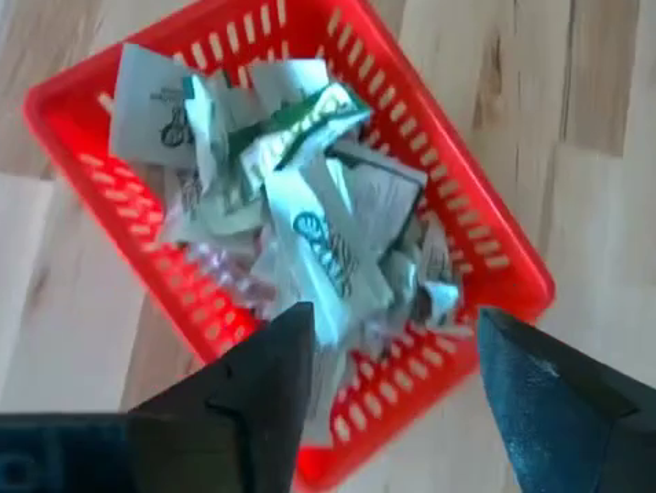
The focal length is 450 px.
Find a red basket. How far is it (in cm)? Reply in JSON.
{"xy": [223, 33], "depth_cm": 15.7}
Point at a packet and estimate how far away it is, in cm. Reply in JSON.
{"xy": [149, 137], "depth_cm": 15.4}
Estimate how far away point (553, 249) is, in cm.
23.0
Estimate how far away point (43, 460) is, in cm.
3.6
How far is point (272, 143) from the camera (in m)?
0.161
